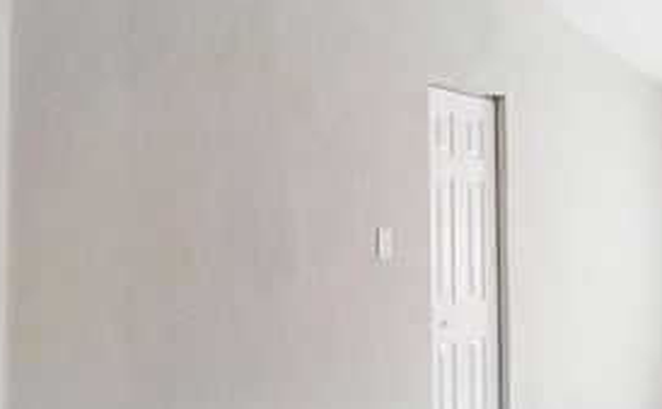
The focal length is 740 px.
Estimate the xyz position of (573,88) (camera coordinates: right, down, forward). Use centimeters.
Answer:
(142, -68, 422)

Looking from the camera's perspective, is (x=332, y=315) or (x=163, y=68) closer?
(x=163, y=68)

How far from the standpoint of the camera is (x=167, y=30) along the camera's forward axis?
2485 millimetres

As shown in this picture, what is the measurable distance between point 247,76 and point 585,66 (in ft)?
8.10

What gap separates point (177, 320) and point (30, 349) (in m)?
0.46

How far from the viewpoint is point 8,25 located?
2144 mm

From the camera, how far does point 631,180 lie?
462 cm

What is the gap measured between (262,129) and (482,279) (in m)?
1.58

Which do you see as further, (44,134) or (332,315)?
(332,315)

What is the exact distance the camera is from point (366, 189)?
306 centimetres

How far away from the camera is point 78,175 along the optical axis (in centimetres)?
225

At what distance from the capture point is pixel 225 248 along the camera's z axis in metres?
2.59

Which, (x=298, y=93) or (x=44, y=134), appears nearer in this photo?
(x=44, y=134)

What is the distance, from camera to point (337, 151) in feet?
9.72

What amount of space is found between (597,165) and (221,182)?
267cm

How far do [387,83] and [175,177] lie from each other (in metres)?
1.13

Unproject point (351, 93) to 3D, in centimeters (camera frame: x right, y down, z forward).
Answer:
(9, -45, 304)

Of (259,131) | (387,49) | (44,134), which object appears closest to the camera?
(44,134)

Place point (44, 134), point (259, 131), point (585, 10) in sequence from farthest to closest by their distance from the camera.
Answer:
point (585, 10) > point (259, 131) > point (44, 134)

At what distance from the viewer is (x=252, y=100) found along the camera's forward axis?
8.86 feet

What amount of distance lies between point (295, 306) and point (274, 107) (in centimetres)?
74

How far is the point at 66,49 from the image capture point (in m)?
2.26

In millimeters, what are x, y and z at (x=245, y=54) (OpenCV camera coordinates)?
(-299, -535, 2689)
